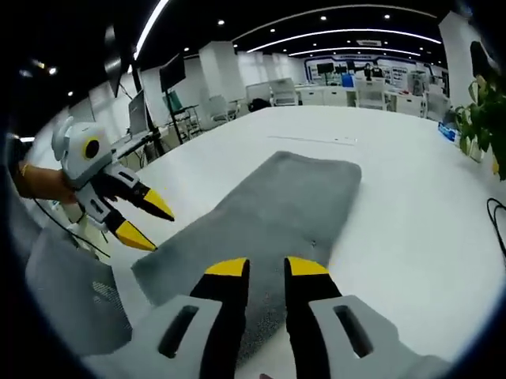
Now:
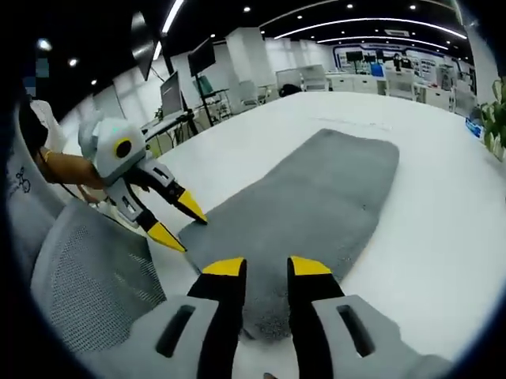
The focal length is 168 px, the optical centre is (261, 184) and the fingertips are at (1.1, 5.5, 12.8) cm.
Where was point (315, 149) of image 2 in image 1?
[267, 175]
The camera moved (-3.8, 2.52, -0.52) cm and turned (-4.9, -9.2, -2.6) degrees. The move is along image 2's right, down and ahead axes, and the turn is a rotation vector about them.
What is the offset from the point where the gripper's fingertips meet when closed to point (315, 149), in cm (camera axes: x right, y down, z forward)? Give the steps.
In image 1: (267, 175)
Lens distortion: too large to triangulate
Depth by eye ≈ 31.0 cm
Right of the camera ≈ 10.3 cm
Down from the camera ≈ -6.8 cm
From the fingertips = (right, down, depth) − fingertips = (10.3, -6.8, 31.0) − (1.1, 5.5, 12.8) = (9.2, -12.3, 18.2) cm
Between the fingers? no
